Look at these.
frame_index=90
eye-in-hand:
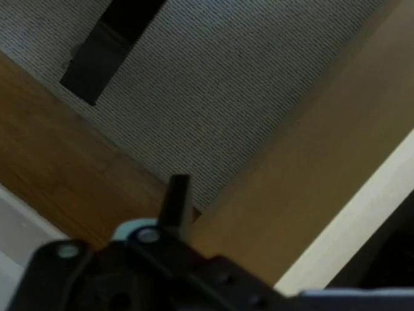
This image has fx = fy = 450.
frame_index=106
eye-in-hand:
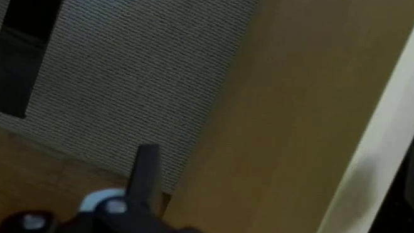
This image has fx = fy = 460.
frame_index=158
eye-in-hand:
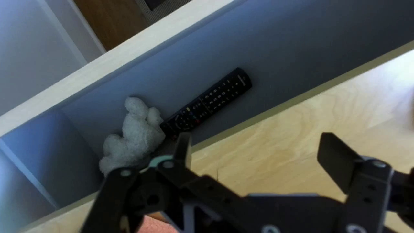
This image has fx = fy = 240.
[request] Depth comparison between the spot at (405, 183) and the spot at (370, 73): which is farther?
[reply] The spot at (370, 73)
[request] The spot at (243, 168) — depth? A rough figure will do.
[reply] 0.30m
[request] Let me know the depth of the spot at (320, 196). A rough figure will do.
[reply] 0.10m
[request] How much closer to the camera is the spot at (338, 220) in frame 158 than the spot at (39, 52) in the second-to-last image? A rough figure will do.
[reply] 0.64m
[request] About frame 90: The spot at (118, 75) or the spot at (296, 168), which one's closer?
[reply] The spot at (296, 168)
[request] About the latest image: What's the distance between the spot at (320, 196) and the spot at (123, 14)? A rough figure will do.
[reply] 1.04m
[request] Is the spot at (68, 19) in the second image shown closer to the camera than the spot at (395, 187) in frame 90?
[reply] No
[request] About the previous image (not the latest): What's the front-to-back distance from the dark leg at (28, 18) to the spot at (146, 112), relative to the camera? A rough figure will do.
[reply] 0.16m
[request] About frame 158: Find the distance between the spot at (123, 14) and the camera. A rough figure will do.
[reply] 0.95m
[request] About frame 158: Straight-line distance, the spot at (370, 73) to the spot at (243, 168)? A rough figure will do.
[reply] 0.17m
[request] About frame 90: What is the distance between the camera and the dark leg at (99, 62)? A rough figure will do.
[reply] 0.78m
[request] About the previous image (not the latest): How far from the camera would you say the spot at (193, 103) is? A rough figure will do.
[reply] 0.88m
